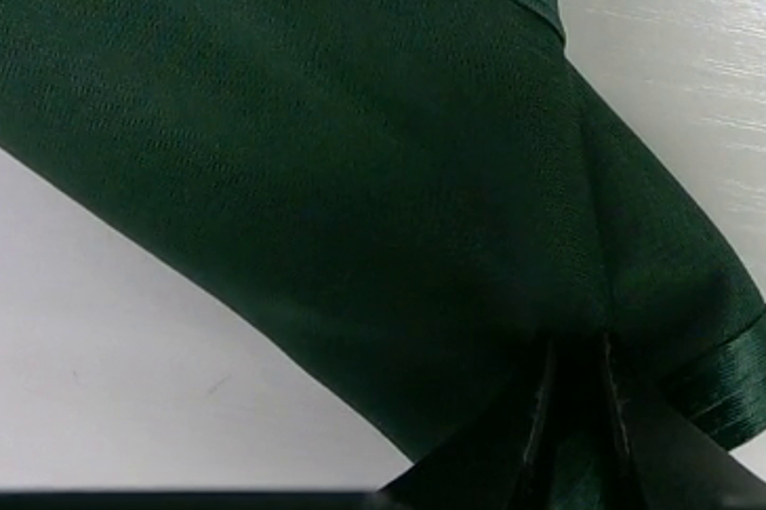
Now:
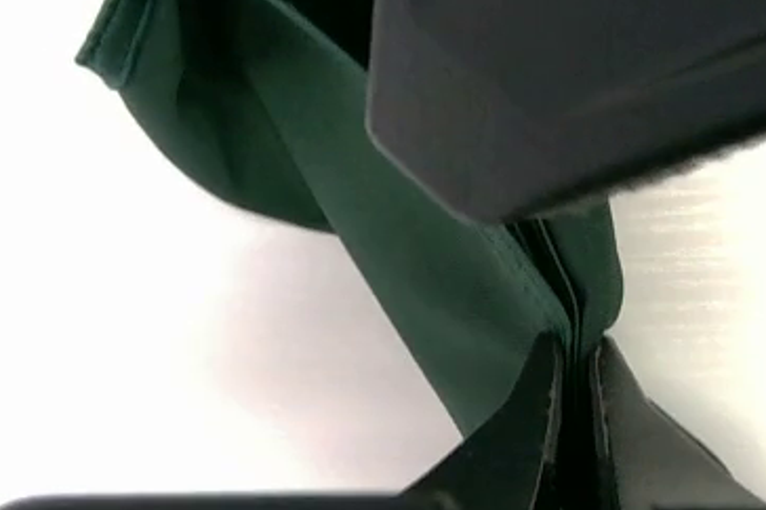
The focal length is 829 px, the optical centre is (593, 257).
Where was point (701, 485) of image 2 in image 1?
on the gripper
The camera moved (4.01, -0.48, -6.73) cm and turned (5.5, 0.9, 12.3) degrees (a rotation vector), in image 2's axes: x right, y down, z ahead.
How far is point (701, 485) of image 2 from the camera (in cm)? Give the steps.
Same point in image 1: it moves with the camera, so can't triangulate
Depth ~ 8.4 cm
